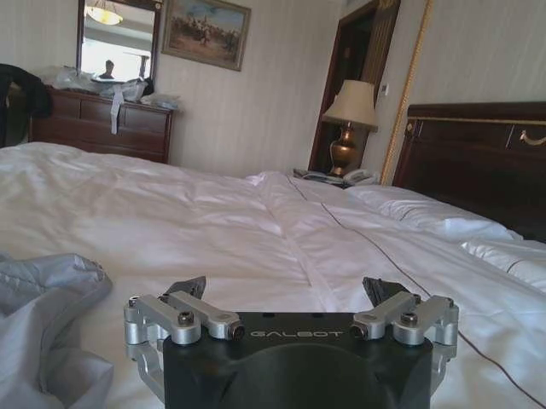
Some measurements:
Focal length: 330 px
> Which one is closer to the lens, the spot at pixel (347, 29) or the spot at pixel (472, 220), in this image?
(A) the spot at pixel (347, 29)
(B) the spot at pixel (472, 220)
B
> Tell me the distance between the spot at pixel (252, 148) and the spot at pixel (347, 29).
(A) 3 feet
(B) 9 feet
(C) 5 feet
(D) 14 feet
C
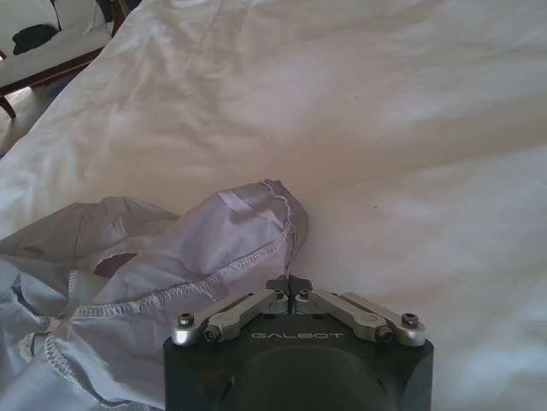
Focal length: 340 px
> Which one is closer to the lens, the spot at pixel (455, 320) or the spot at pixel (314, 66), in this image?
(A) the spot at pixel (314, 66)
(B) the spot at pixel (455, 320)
B
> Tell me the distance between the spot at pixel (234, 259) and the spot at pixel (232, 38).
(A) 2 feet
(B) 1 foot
A
